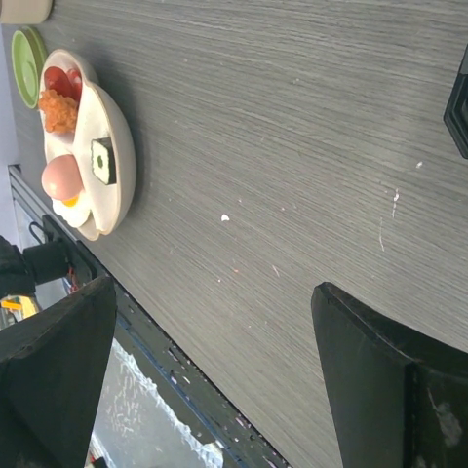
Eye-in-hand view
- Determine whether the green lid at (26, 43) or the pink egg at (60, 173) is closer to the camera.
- the pink egg
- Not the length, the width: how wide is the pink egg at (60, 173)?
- roughly 4.6 cm
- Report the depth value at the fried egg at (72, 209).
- roughly 52.7 cm
